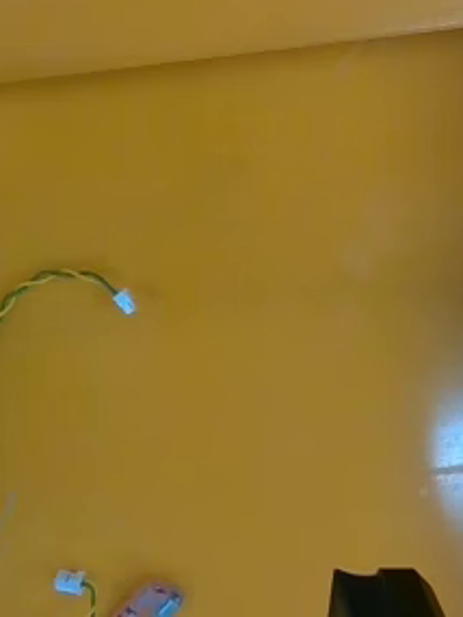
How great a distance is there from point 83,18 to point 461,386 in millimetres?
162

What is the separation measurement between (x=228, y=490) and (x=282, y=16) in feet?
0.52

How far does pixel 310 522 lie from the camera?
10.52 inches

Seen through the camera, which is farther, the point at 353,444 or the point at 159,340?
the point at 353,444

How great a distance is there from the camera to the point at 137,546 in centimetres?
26.5

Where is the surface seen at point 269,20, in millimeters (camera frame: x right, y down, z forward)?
(6, -47, 136)

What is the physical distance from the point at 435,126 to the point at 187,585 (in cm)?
15.6

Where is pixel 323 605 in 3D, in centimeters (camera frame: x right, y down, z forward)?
(2.7, 9.0, 28.2)

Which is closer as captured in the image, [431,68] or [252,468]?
[431,68]

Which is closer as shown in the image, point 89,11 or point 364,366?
point 89,11

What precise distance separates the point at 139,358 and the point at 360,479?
7.5 centimetres

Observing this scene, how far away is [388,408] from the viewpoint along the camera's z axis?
0.25m

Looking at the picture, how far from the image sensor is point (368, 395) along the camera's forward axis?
249mm

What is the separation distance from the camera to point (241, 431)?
25.0 centimetres

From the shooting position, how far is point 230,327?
9.24 inches

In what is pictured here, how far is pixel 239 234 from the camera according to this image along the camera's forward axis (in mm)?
223

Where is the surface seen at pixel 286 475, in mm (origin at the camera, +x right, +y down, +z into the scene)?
(15, 47, 259)

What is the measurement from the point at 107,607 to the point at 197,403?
0.252 ft

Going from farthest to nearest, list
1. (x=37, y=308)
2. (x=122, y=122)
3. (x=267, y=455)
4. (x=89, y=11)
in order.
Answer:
(x=267, y=455), (x=37, y=308), (x=122, y=122), (x=89, y=11)

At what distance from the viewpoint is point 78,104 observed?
0.664 feet

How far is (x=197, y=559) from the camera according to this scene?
0.27 meters

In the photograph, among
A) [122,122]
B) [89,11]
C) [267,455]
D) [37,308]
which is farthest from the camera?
[267,455]
